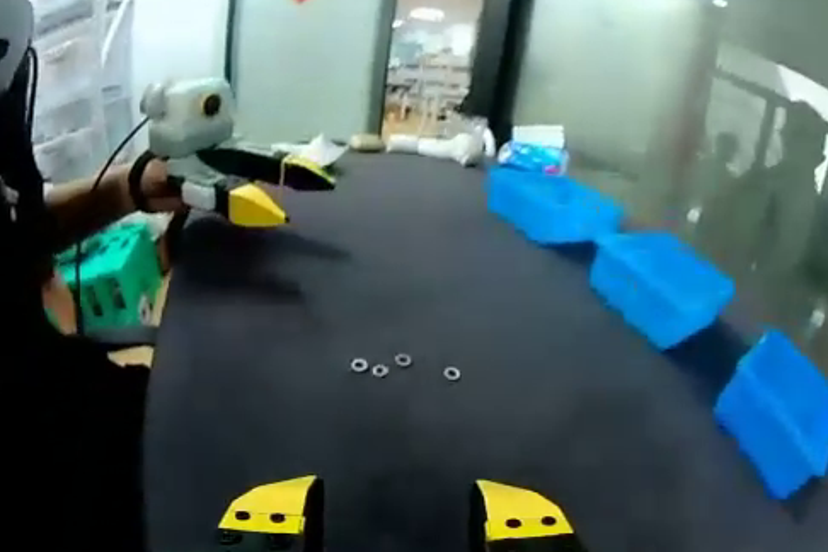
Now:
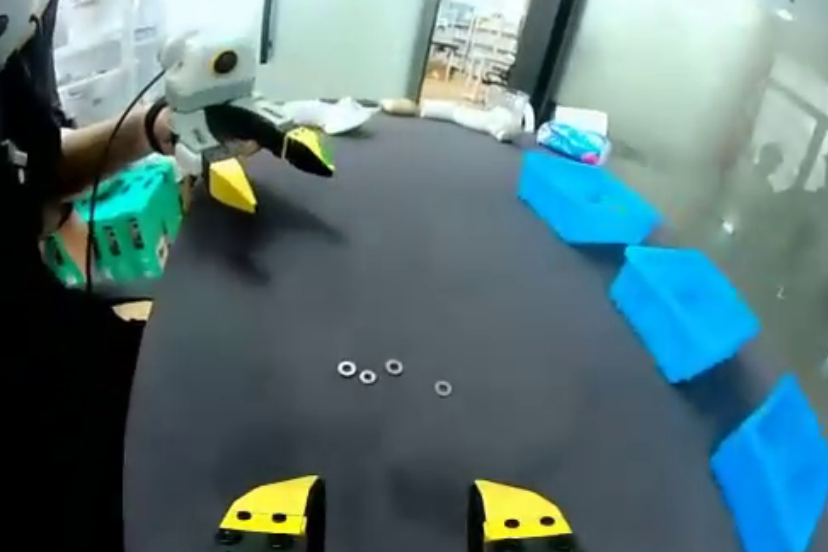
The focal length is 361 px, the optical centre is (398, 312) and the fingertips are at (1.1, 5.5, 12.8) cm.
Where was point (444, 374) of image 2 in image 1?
[451, 360]
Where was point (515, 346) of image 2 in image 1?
[510, 334]
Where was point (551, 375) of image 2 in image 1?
[547, 356]
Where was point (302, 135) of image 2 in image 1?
[298, 159]
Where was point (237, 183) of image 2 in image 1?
[262, 201]
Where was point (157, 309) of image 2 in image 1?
[162, 338]
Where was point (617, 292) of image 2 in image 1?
[595, 279]
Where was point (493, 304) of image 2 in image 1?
[483, 301]
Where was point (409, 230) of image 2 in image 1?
[395, 248]
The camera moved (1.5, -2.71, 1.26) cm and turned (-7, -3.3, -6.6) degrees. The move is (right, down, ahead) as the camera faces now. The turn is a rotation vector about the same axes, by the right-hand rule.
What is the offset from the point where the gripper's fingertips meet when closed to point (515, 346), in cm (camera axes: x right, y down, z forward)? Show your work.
Same point in image 1: (510, 334)
Lens distortion: small
Without the rotation = (510, 334) rotated by (7, 3.3, 6.6) degrees = (532, 304)
Parallax in y = 304 - 346 = -42 px
Pixels from centre = 304 - 312 = -8 px
Depth = (focal length * move down - pixels from centre * move ahead) / parallax = (361 * (-2.71) - (-8) * 1.26) / (-42) = (-978.31 - (-10.08)) / (-42) = -968.23 / (-42) = 23.1 cm
Right of the camera ≈ 7.7 cm
Down from the camera ≈ 2.3 cm
Offset = (right, down, depth) - fingertips = (7.7, 2.3, 23.1) - (1.1, 5.5, 12.8) = (6.6, -3.2, 10.3) cm
Between the fingers? no
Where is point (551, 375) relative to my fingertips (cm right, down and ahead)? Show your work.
Same point in image 1: (547, 356)
Lens distortion: small
Without the rotation = (547, 356) rotated by (7, 3.3, 6.6) degrees = (567, 331)
Parallax in y = 331 - 375 = -44 px
Pixels from centre = 331 - 312 = 19 px
Depth = (focal length * move down - pixels from centre * move ahead) / parallax = (361 * (-2.71) - 19 * 1.26) / (-44) = (-978.31 - 23.94) / (-44) = -1002.25 / (-44) = 22.8 cm
Right of the camera ≈ 10.3 cm
Down from the camera ≈ 4.3 cm
Offset = (right, down, depth) - fingertips = (10.3, 4.3, 22.8) - (1.1, 5.5, 12.8) = (9.2, -1.2, 10.0) cm
Between the fingers? no
